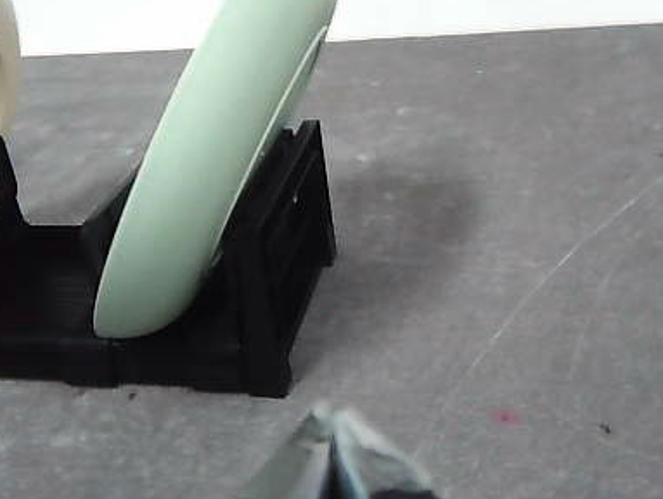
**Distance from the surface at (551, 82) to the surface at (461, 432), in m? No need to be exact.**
It comes to 0.38 metres.

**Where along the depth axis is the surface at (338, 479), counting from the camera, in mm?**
The depth is 109 millimetres.

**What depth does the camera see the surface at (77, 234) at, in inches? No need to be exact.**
Roughly 17 inches.

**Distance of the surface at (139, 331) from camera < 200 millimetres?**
No

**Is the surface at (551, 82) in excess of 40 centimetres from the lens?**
Yes

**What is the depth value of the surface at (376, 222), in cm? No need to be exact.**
Maybe 45 centimetres.

